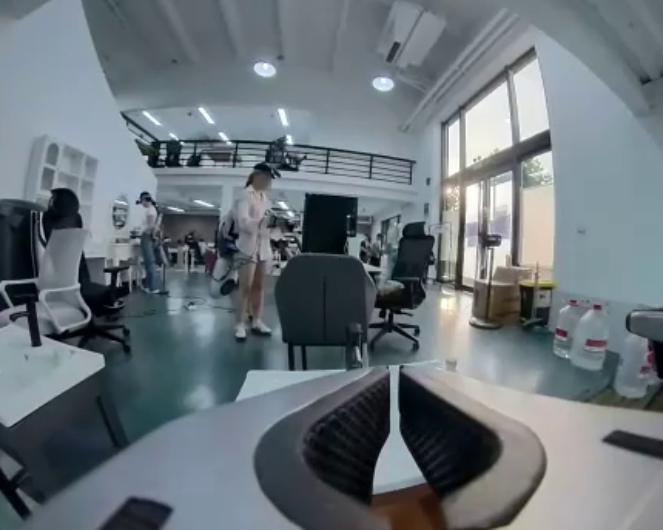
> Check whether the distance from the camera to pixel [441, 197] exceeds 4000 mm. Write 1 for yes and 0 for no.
1
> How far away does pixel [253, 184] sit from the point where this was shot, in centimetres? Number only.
213.5
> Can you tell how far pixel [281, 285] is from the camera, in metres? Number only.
1.017
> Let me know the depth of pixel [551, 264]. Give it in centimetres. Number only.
227.7
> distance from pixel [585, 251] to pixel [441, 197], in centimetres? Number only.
403.5
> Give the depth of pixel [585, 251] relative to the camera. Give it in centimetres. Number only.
157.3
